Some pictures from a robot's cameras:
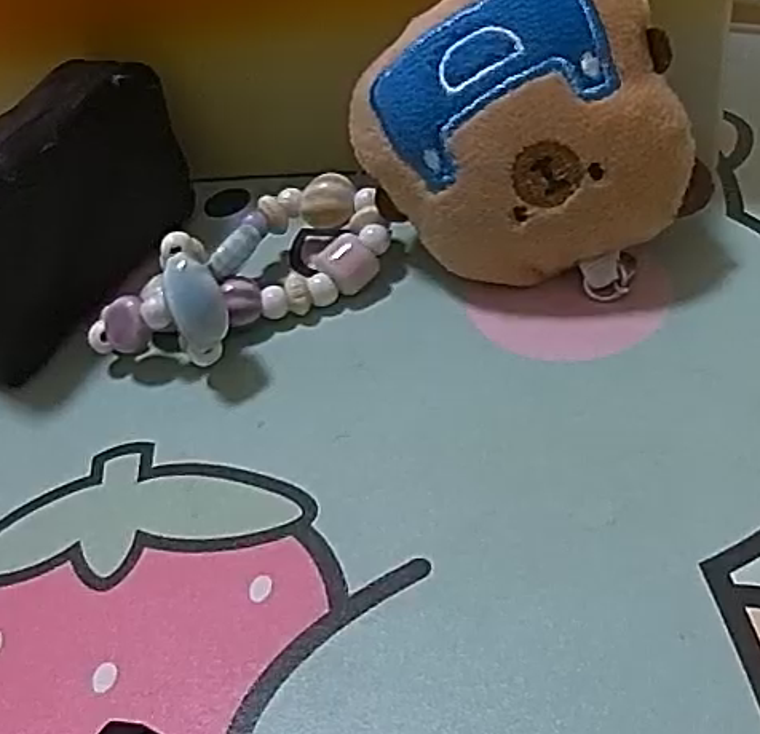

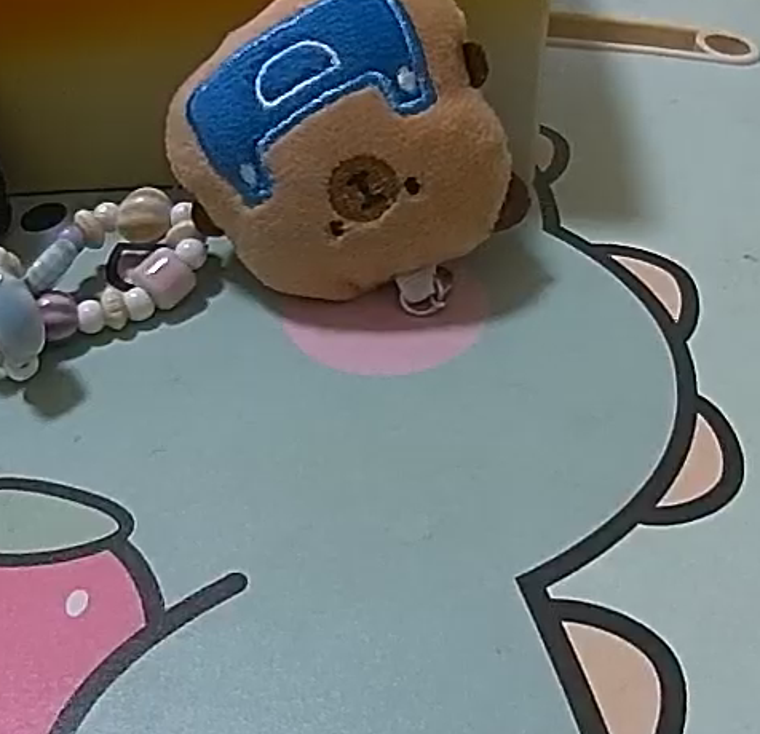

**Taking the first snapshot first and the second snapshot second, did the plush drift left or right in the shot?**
left

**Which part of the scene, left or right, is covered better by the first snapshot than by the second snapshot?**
left

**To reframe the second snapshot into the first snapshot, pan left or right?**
left

